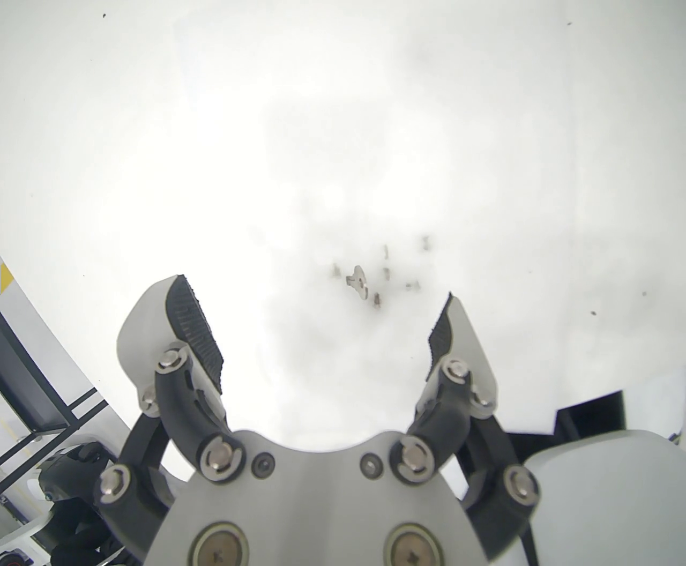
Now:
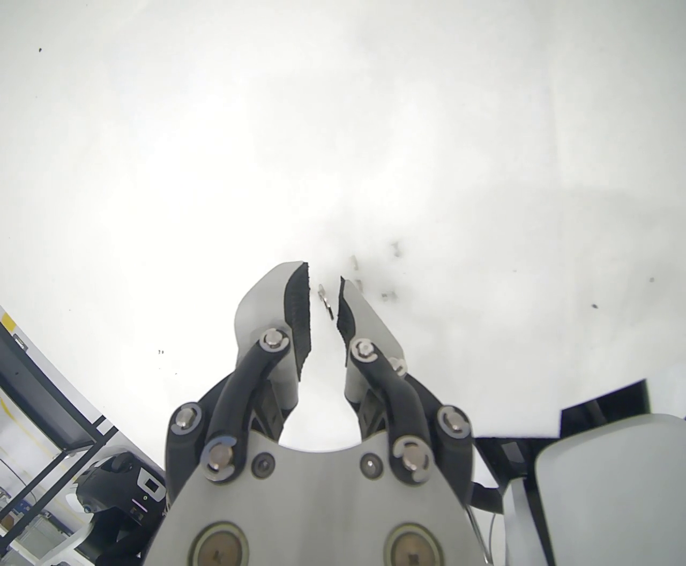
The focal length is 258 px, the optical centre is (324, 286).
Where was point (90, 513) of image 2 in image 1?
[50, 502]
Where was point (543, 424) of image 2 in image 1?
[538, 423]
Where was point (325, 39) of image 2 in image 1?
[389, 50]
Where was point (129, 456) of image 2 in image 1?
[97, 446]
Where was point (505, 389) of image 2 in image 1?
[507, 385]
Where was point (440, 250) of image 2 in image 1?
[465, 248]
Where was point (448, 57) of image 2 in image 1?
[493, 80]
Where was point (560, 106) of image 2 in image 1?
[580, 134]
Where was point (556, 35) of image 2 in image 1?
[583, 74]
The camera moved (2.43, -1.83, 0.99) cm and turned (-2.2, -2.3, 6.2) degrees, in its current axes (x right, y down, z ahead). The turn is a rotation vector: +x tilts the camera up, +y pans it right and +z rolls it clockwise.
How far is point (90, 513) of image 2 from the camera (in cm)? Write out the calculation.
Same point in image 1: (50, 502)
Lens distortion: too large to triangulate
Depth ~ 139.6 cm
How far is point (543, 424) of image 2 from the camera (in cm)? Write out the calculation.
Same point in image 1: (538, 423)
Lens distortion: too large to triangulate
Depth ~ 16.8 cm
